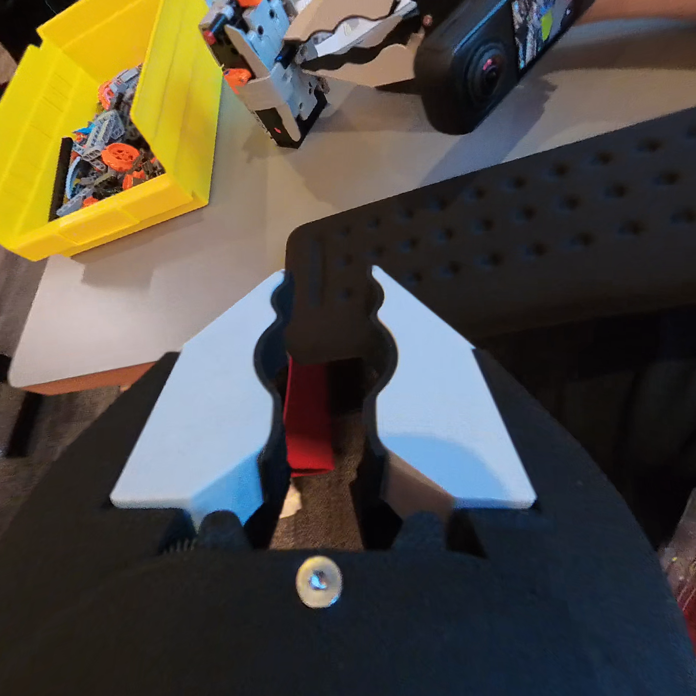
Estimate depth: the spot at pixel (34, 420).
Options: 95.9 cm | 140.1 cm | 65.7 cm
140.1 cm

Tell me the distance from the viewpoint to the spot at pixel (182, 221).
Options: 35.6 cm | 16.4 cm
35.6 cm

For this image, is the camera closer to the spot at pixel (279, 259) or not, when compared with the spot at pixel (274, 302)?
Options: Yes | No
No

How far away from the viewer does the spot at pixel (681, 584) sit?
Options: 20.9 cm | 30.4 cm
30.4 cm

